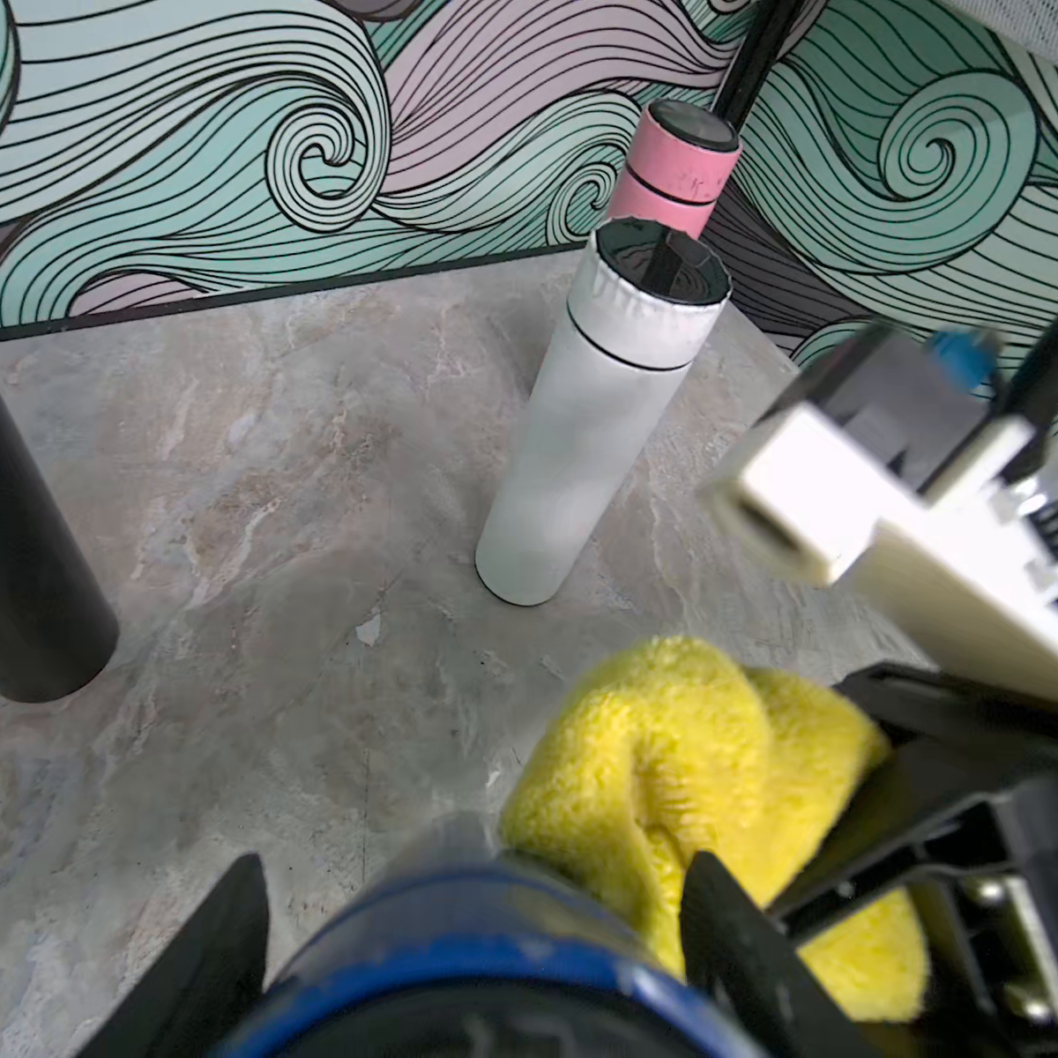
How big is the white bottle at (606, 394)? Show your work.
Actual span ≈ 22.7 cm
Opposite edges: (521, 604), (674, 230)
Span in the image = √((674 − 521)² + (604 − 230)²) = 404 px
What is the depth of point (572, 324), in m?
0.27
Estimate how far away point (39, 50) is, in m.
0.37
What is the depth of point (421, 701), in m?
0.36
